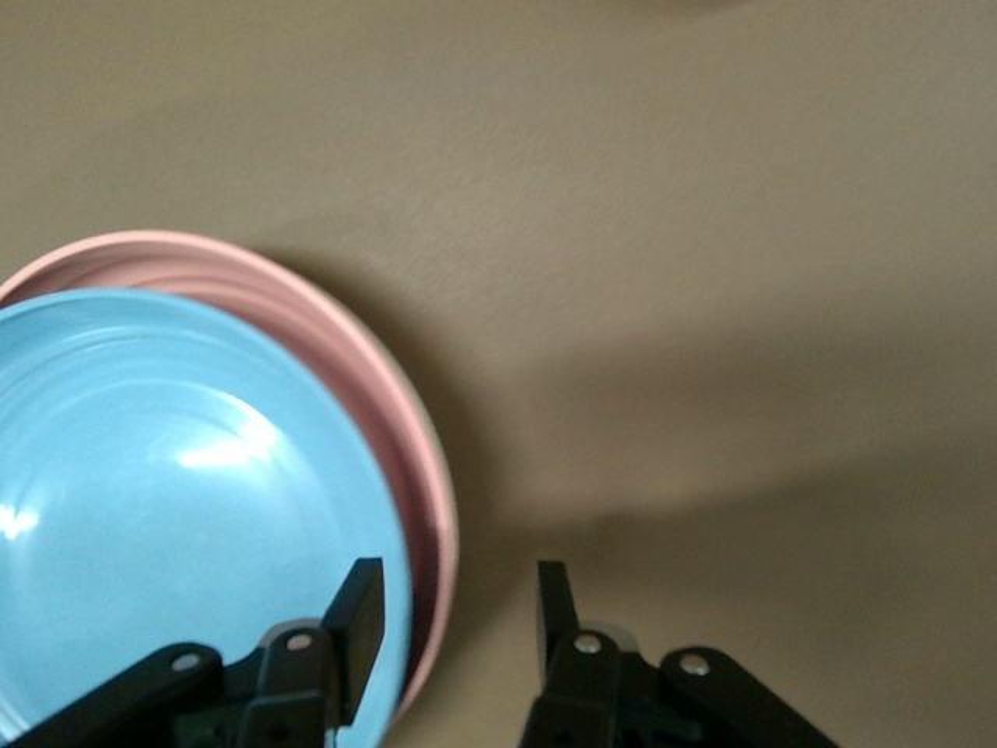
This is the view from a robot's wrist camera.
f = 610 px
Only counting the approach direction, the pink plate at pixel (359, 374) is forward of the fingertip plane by four centimetres.
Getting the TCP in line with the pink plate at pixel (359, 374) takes four centimetres left and six centimetres up.
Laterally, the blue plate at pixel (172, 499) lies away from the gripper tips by eleven centimetres left.
